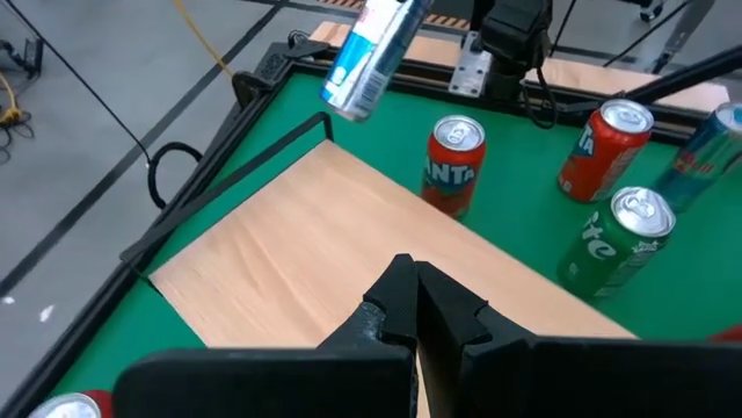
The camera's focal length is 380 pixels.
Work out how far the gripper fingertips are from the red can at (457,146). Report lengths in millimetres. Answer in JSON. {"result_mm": 306}
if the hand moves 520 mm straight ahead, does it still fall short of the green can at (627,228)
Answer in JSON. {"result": false}
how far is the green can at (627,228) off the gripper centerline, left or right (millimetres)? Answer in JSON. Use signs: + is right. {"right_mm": 215}
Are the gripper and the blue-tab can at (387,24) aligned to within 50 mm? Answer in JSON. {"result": false}
